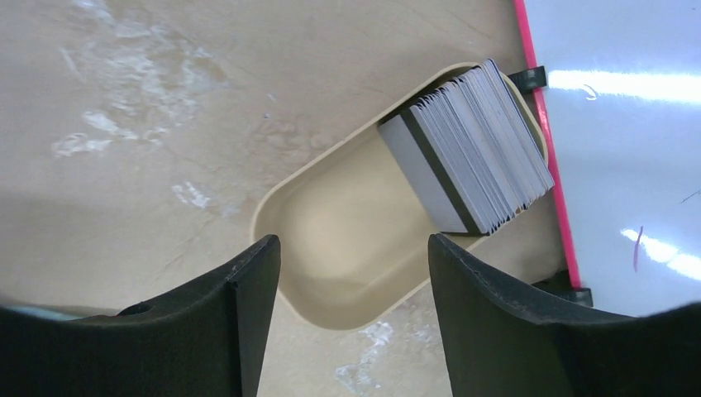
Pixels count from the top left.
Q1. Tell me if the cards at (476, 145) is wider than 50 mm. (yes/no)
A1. yes

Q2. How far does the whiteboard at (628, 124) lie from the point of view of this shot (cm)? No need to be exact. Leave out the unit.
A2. 22

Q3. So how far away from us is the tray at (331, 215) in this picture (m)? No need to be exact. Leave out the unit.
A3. 0.25

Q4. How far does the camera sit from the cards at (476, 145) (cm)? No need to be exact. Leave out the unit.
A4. 20

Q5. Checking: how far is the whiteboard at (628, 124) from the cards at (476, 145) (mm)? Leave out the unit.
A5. 105

